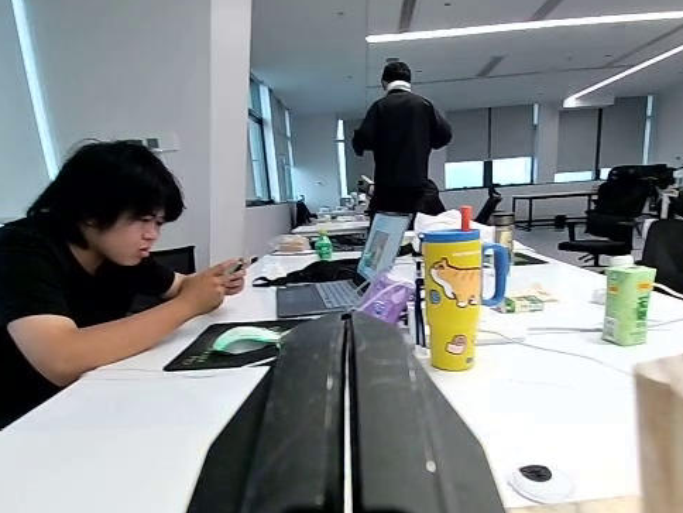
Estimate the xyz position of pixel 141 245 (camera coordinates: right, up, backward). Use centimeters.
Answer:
(-45.0, 2.4, -96.9)

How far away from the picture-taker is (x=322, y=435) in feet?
0.192

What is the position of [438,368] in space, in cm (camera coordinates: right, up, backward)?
(15.0, -17.4, -64.9)

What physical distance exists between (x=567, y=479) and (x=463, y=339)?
26.9cm

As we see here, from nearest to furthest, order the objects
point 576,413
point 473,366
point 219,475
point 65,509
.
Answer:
1. point 219,475
2. point 65,509
3. point 576,413
4. point 473,366

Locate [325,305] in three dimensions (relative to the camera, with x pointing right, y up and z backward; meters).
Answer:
(-0.040, -0.123, -1.044)

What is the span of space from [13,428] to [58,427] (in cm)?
6.0

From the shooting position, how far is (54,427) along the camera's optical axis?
1.723 feet

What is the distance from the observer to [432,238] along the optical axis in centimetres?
62.5

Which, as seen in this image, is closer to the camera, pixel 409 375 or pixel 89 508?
pixel 409 375

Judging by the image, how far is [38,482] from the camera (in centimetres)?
40.8

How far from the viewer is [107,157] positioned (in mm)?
931

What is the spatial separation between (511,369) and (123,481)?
523 mm

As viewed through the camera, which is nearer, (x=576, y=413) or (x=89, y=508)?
(x=89, y=508)

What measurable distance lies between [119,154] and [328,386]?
40.24 inches

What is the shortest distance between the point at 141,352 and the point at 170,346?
0.051 meters

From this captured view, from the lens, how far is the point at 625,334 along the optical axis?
0.690 metres

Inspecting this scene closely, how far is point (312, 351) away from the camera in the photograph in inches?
2.99

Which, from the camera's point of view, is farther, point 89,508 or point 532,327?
point 532,327

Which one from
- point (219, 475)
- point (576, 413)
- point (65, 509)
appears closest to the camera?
point (219, 475)

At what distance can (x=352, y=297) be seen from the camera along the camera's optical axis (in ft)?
3.650

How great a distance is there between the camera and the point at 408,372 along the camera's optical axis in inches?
2.70

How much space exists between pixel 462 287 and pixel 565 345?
0.249 m
